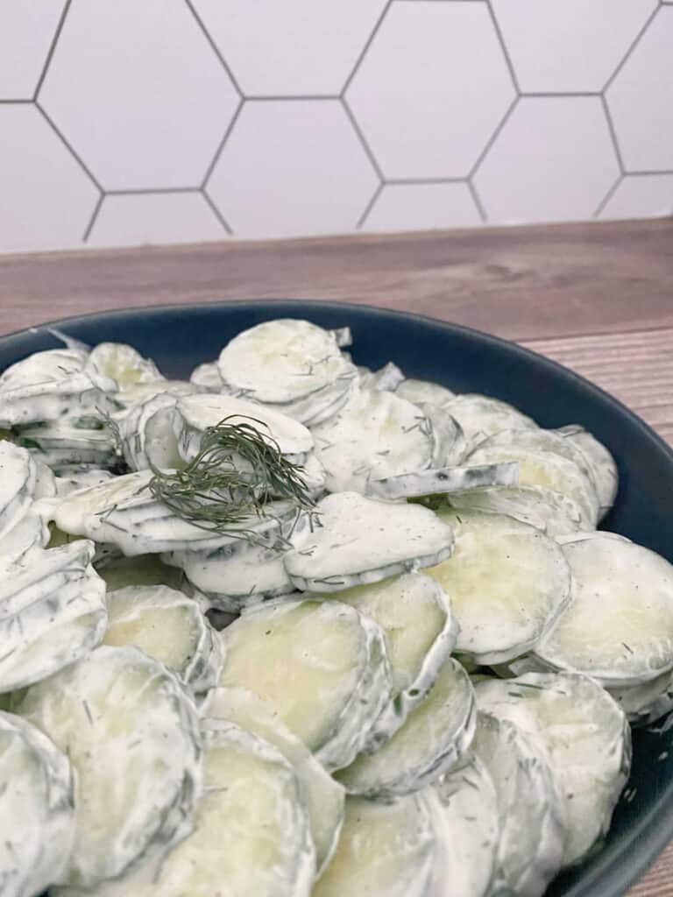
The camera is separated from the surface at <423, 588> by 32cm.
The surface at <185, 412> has a depth from the camera of 35cm.
Relative to the camera, the cucumber slice seen at <120, 755> sits at a depth of 29cm.
